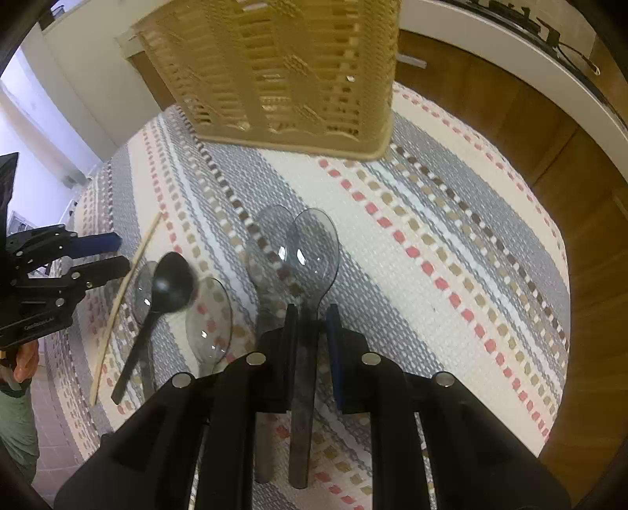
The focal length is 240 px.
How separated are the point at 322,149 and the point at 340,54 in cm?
8.0

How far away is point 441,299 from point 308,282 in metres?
0.080

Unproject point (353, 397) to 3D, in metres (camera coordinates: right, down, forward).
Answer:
(0.012, 0.043, 0.063)

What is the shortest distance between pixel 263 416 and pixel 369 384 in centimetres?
8.2

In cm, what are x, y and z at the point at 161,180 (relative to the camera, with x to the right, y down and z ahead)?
(-14.6, -7.2, 19.3)

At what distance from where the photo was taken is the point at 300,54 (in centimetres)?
9.8

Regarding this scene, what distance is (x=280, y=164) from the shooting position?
176 mm

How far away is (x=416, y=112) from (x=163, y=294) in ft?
0.837

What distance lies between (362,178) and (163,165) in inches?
7.65

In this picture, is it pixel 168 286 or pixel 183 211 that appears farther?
pixel 183 211

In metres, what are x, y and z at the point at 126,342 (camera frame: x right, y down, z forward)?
(-0.146, 0.069, 0.139)

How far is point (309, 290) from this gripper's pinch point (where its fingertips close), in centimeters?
1.9

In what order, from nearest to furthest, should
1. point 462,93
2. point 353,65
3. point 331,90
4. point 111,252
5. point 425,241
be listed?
point 353,65 → point 331,90 → point 425,241 → point 111,252 → point 462,93

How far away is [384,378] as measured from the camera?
0.216 ft

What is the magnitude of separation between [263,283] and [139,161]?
0.741ft

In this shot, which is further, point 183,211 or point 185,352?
point 183,211

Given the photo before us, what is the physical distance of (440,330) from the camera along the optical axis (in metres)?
0.120

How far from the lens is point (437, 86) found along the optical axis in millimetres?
233

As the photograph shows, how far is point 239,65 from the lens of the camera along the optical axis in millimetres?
111

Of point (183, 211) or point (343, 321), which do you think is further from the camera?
point (183, 211)

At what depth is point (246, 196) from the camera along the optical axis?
0.553 ft

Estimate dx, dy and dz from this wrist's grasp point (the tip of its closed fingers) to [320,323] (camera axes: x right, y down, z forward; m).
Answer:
(0.003, 0.001, 0.001)

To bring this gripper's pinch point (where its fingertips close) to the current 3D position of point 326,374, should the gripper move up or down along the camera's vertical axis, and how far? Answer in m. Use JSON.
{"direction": "down", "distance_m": 0.028}

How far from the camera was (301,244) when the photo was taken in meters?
0.149

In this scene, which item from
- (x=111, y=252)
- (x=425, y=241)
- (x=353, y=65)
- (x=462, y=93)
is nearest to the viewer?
(x=353, y=65)

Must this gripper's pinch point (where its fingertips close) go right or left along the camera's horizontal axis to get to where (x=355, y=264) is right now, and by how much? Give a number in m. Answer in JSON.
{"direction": "right", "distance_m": 0.024}

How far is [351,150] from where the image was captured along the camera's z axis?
162mm
